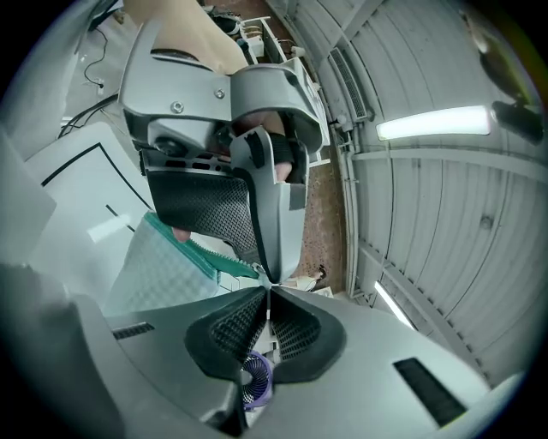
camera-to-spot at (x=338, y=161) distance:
2.13 metres
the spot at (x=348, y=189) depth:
2.14 metres
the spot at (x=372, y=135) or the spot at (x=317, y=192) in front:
the spot at (x=372, y=135)
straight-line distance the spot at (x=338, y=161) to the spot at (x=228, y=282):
2.59 metres
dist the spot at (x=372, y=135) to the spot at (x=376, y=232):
1.77 metres
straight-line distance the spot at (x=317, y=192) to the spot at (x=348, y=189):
0.58 metres
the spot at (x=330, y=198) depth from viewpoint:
2.45 metres
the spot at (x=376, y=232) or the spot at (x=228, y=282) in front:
the spot at (x=228, y=282)
